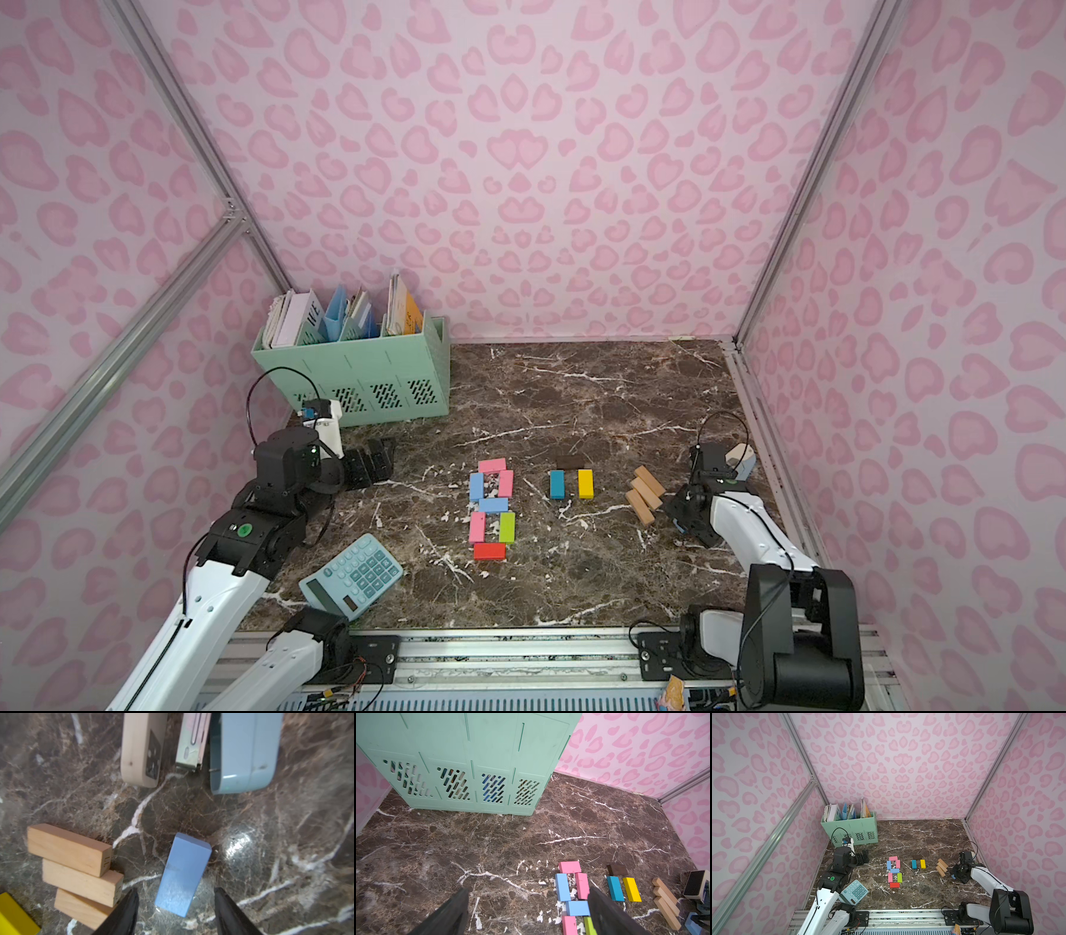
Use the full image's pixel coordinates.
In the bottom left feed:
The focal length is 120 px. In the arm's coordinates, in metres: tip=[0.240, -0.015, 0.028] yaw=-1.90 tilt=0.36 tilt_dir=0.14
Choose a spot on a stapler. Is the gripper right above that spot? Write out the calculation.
Stapler: at (245, 751)
Going straight down, the gripper lands at: (177, 891)
Gap right in the image ~ 0.035 m
Gap up in the image ~ 0.087 m
Image right, in the arm's axes = (cos(yaw), sin(yaw)) = (cos(-1.90), sin(-1.90)) = (-0.323, -0.946)
Image up, in the arm's axes = (-sin(yaw), cos(yaw)) = (0.946, -0.323)
Move = gap right * image right + gap up * image up = 0.035 * (-0.323, -0.946) + 0.087 * (0.946, -0.323) = (0.071, -0.061) m
Goal = tip + move = (0.240, -0.015) + (0.071, -0.061) = (0.311, -0.076) m
Length of the move = sqrt(0.071**2 + (-0.061)**2) = 0.094 m
Lined up (within 0.02 m)? 0.094 >= 0.02, so no
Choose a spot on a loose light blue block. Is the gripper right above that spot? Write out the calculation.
Loose light blue block: at (184, 874)
Going straight down, the gripper lands at: (177, 891)
Gap right in the image ~ 0.005 m
Gap up in the image ~ 0.014 m
Image right, in the arm's axes = (cos(yaw), sin(yaw)) = (cos(-1.90), sin(-1.90)) = (-0.323, -0.946)
Image up, in the arm's axes = (-sin(yaw), cos(yaw)) = (0.946, -0.323)
Move = gap right * image right + gap up * image up = 0.005 * (-0.323, -0.946) + 0.014 * (0.946, -0.323) = (0.012, -0.009) m
Goal = tip + move = (0.240, -0.015) + (0.012, -0.009) = (0.252, -0.024) m
Length of the move = sqrt(0.012**2 + (-0.009)**2) = 0.015 m
Lined up (within 0.02 m)? 0.015 < 0.02, so yes
